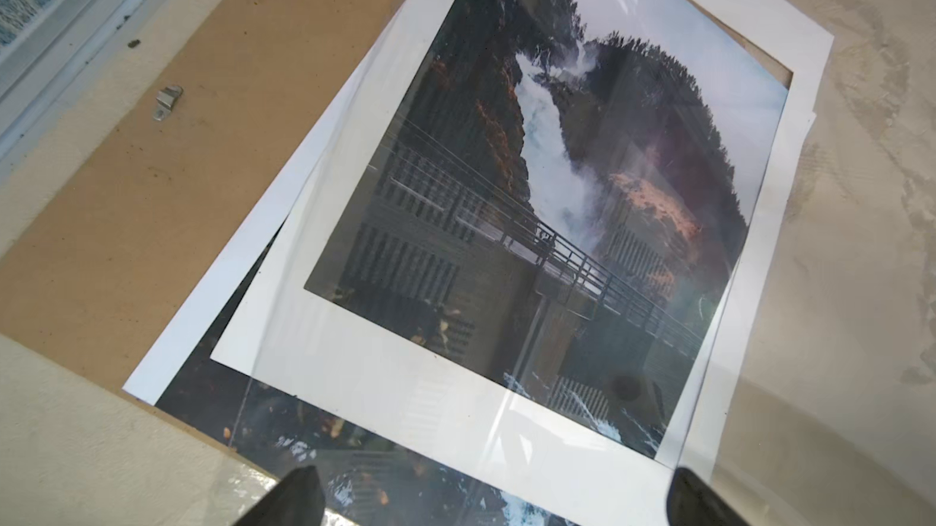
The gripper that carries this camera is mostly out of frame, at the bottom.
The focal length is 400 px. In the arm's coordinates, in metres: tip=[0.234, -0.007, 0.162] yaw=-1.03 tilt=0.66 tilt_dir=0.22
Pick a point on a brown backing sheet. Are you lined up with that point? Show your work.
Brown backing sheet: pixel (88, 286)
Spot straight below the gripper: (430, 399)
Offset right in the picture: about -0.174 m
Offset up in the picture: about 0.059 m
Picture right, in the arm's axes = (cos(yaw), sin(yaw)) = (cos(-1.03), sin(-1.03)) = (0.515, -0.857)
Picture up, in the arm's axes = (-sin(yaw), cos(yaw)) = (0.857, 0.515)
Move = offset right * picture right + offset up * picture up = -0.174 * (0.515, -0.857) + 0.059 * (0.857, 0.515) = (-0.039, 0.180) m
New position = tip + move = (0.234, -0.007) + (-0.039, 0.180) = (0.195, 0.173) m
Distance to move = sqrt((-0.039)^2 + 0.180^2) = 0.184 m
Lined up (within 0.02 m)? 0.184 >= 0.02, so no
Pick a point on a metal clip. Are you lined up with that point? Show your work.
Metal clip: pixel (166, 96)
Spot straight below the gripper: (430, 399)
Offset right in the picture: about -0.146 m
Offset up in the picture: about 0.157 m
Picture right, in the arm's axes = (cos(yaw), sin(yaw)) = (cos(-1.03), sin(-1.03)) = (0.515, -0.857)
Picture up, in the arm's axes = (-sin(yaw), cos(yaw)) = (0.857, 0.515)
Move = offset right * picture right + offset up * picture up = -0.146 * (0.515, -0.857) + 0.157 * (0.857, 0.515) = (0.059, 0.206) m
New position = tip + move = (0.234, -0.007) + (0.059, 0.206) = (0.293, 0.199) m
Distance to move = sqrt(0.059^2 + 0.206^2) = 0.214 m
Lined up (within 0.02 m)? 0.214 >= 0.02, so no
